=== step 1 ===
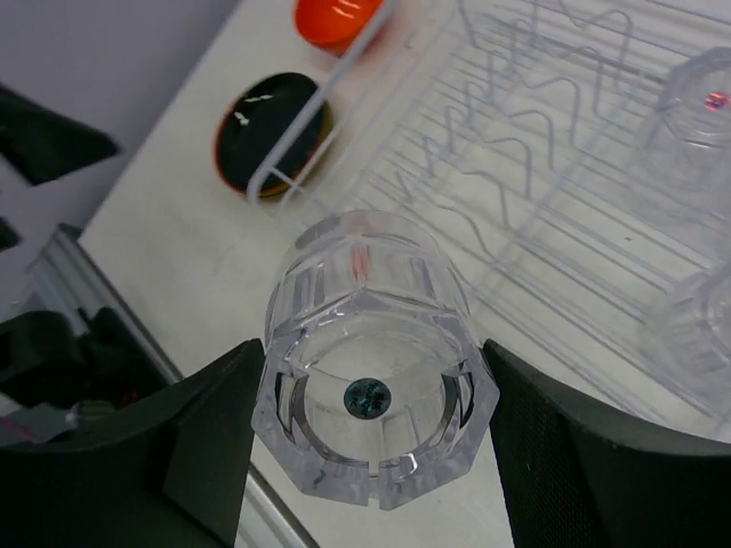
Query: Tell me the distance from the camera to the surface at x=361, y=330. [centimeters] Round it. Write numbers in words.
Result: thirteen centimetres
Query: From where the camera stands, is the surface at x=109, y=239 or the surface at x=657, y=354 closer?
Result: the surface at x=657, y=354
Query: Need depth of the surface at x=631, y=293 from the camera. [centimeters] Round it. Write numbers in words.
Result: thirty-five centimetres
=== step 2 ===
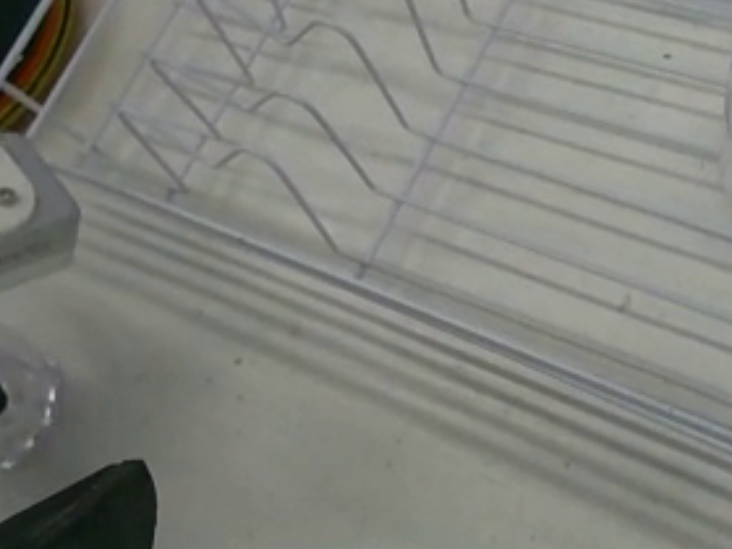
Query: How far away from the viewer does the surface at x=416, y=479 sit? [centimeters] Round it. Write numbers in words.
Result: forty centimetres
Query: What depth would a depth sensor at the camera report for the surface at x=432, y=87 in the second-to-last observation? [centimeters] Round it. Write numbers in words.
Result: forty-seven centimetres
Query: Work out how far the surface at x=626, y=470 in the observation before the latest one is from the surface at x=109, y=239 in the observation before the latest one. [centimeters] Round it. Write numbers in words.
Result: seventy centimetres
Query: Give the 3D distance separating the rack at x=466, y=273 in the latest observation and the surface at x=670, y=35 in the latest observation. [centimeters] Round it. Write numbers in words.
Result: thirteen centimetres
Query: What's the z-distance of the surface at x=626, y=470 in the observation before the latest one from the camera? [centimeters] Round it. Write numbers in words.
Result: six centimetres
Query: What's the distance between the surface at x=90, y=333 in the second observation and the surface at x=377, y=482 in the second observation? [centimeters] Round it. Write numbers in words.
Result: seventeen centimetres
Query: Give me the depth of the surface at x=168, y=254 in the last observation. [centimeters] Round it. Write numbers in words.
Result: fifty centimetres
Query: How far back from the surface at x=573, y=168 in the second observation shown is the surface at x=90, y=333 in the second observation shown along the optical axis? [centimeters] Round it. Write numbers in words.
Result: seven centimetres
